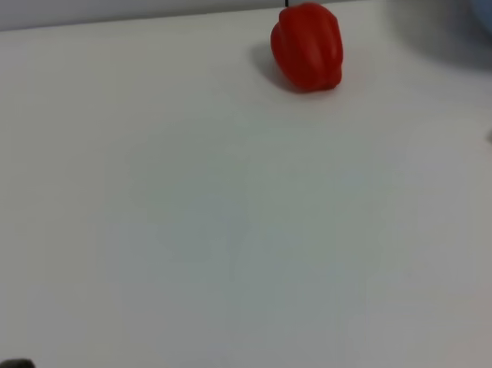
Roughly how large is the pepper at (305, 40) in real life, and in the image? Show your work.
True size ≈ 8.2 cm
Edges: (301, 5), (313, 90)
Size in pixels = √((313 − 301)² + (90 − 5)²) = 86 px
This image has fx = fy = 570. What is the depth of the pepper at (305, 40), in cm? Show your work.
Distance from the camera = focal length × true size / size in pixels = 570 × 8.2 / 86 = 54.3 cm
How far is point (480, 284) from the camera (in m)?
0.40
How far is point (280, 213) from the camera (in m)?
0.46
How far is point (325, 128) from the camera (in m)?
0.53
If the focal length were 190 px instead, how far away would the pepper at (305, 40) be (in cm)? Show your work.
Distance from the camera = focal length × true size / size in pixels = 190 × 8.2 / 86 = 18.1 cm
